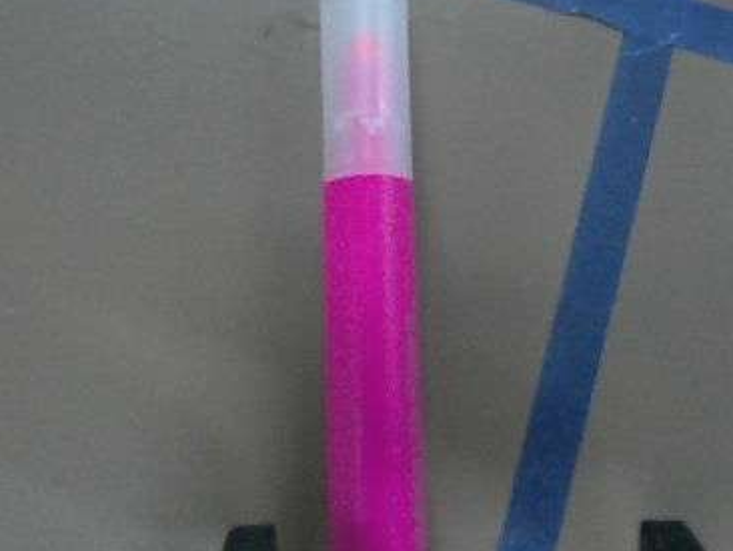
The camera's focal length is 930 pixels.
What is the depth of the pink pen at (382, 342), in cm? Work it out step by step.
Actual size ≈ 1.5 cm
Edge pixels: (327, 343), (417, 342)
Size in pixels = sqrt((417 - 327)^2 + (343 - 342)^2) = 90 px
Distance = focal length * actual size / size in pixels = 930 * 1.5 / 90 = 15.5 cm
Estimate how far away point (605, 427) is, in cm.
16.4
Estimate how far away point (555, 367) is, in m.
0.16
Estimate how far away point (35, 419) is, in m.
0.16
